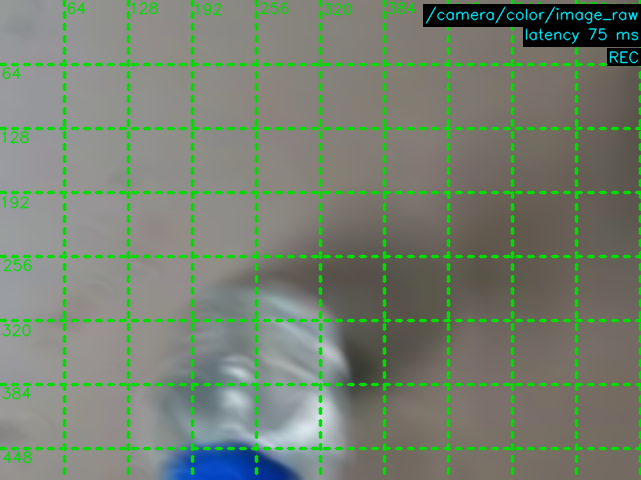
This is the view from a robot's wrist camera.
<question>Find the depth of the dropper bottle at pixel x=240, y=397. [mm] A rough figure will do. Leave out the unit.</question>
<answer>216</answer>
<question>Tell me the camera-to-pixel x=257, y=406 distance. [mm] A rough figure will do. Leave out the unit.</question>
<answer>214</answer>
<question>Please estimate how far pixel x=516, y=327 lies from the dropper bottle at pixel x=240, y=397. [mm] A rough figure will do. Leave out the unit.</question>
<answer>113</answer>
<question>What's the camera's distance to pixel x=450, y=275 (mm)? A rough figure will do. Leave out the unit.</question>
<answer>282</answer>
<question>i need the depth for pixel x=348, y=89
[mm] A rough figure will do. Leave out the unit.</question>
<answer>264</answer>
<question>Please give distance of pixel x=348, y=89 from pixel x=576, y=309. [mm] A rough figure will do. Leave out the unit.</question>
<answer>105</answer>
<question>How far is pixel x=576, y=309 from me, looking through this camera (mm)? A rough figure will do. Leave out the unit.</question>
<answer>287</answer>
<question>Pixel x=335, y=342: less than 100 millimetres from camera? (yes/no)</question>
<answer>no</answer>
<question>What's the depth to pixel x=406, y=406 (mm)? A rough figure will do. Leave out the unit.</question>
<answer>294</answer>
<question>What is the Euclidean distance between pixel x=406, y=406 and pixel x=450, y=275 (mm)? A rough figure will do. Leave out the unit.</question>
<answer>49</answer>
